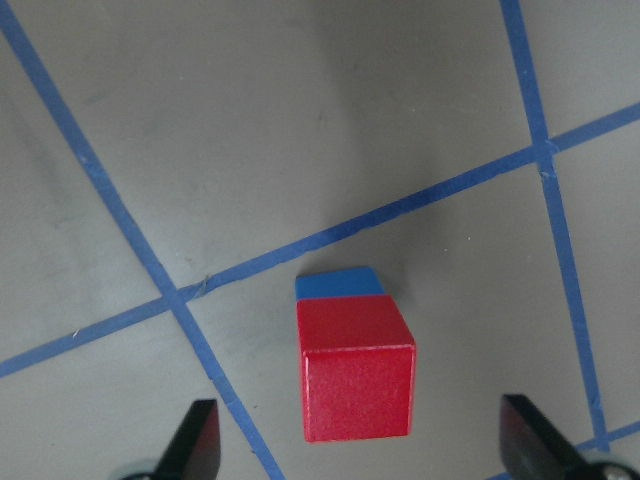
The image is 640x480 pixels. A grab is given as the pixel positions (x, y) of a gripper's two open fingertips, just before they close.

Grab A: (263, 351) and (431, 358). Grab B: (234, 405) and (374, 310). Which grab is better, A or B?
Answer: A

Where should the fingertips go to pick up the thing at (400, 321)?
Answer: [[276, 360], [420, 351]]

